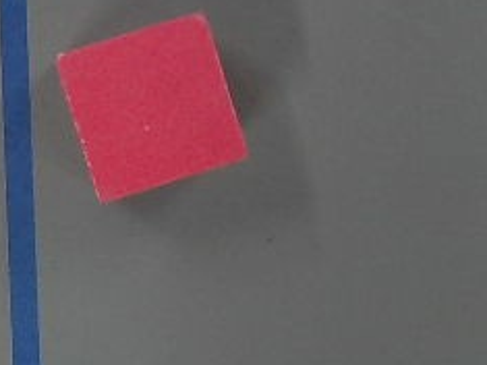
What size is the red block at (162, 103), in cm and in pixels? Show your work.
Physical span ≈ 4.9 cm
Edges: (78, 130), (226, 83)
Apparent span = √((226 − 78)² + (130 − 83)²) = 155 px
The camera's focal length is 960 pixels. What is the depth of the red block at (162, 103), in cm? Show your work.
Distance from the camera = focal length × physical span ÷ apparent span = 960 × 4.9 ÷ 155 = 30.3 cm
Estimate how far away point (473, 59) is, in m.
0.358
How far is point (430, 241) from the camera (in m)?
0.358
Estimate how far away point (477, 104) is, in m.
0.358
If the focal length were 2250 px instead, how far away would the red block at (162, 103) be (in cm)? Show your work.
Distance from the camera = focal length × physical span ÷ apparent span = 2250 × 4.9 ÷ 155 = 71.1 cm
